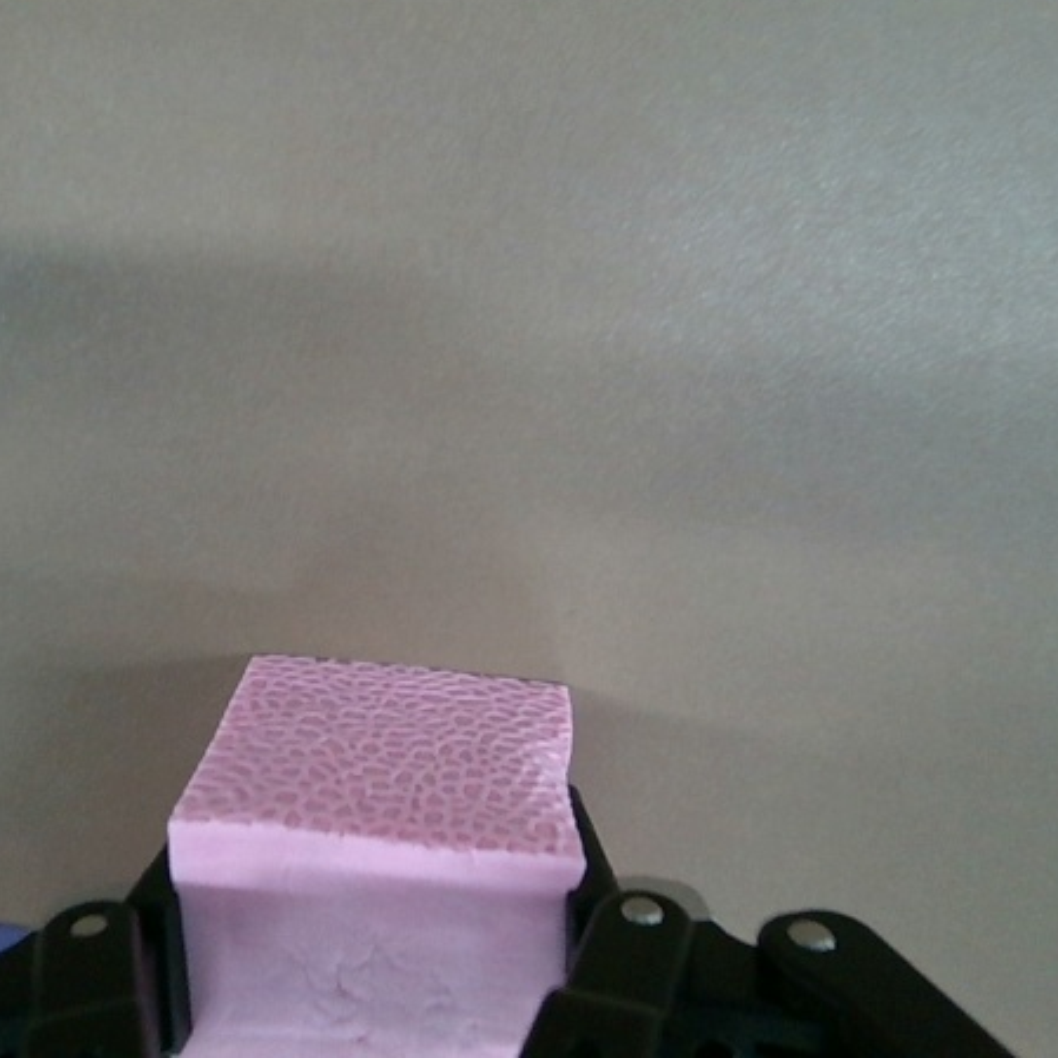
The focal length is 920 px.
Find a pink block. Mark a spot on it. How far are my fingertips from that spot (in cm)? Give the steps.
Where the fingertips would meet: pixel (388, 828), depth ≈ 16.4 cm
Pink block: pixel (378, 858), depth ≈ 12.6 cm
Ahead = object depth − fingertip depth = 12.6 − 16.4 = -3.8 cm
Right of the fingertips ≈ 0.1 cm
Down from the fingertips ≈ -0.9 cm
Total distance = √(ahead² + right² + down²) = √((-3.8)² + 0.1² + (-0.9)²) = 3.9 cm
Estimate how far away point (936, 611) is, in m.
0.17
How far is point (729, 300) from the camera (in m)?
0.16
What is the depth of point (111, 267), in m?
0.16
